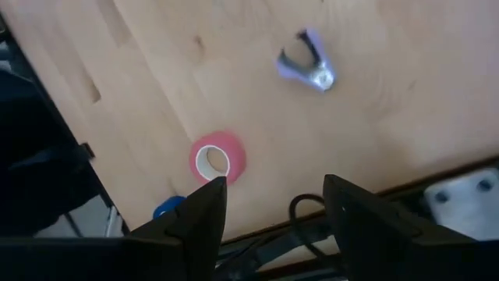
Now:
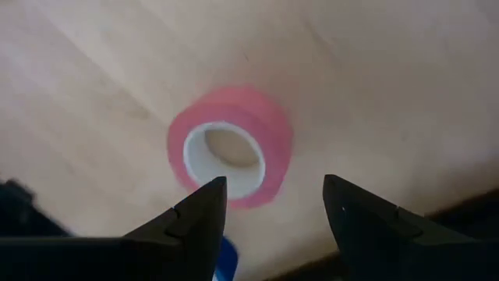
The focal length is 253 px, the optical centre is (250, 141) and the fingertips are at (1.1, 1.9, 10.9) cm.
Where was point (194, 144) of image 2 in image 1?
[201, 155]
